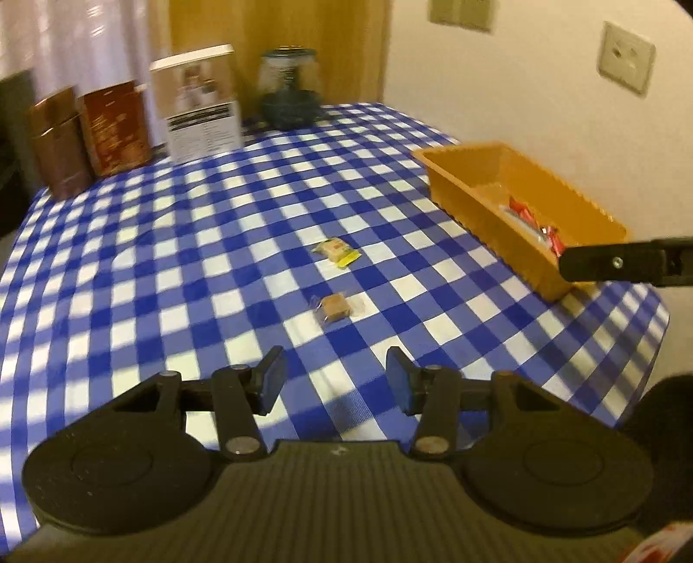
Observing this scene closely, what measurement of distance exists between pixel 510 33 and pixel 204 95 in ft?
1.752

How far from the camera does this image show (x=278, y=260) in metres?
0.333

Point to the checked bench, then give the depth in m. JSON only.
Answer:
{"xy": [173, 243], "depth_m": 0.348}

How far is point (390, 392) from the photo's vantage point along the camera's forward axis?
0.762 ft

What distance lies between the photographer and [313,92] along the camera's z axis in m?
0.572

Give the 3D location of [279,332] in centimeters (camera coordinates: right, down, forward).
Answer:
(-4.9, 5.0, 27.1)

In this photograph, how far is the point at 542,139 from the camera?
0.431 m

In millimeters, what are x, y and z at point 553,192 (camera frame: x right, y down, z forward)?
(325, -122, 394)

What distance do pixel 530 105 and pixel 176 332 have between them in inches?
23.80

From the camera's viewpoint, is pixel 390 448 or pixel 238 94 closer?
pixel 390 448

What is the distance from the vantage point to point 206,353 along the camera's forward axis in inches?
9.86

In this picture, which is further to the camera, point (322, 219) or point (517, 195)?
point (517, 195)

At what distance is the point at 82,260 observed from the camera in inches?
12.53

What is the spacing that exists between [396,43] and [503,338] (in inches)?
28.22

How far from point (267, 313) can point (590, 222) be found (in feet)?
1.442

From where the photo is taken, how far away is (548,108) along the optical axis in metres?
0.396

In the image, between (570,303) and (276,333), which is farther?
(570,303)

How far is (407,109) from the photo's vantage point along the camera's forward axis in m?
0.699
